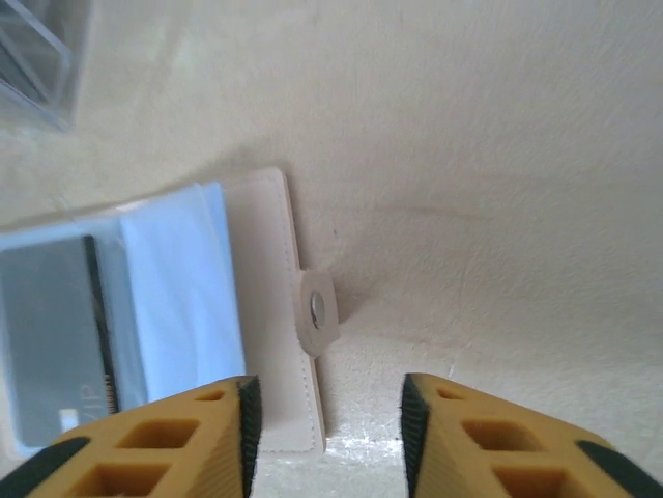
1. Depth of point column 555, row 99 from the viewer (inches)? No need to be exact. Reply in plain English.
In this image, the depth of point column 555, row 99 is roughly 5in.
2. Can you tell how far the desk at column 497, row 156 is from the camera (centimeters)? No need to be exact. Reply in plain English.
The depth of the desk at column 497, row 156 is 13cm.
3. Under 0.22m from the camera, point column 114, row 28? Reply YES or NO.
YES
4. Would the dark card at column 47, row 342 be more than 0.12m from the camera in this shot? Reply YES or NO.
YES
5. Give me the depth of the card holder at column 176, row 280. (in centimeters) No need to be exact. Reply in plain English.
From the lens, the card holder at column 176, row 280 is about 16cm away.
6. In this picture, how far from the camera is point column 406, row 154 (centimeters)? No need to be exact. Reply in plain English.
The distance from the camera to point column 406, row 154 is 14cm.
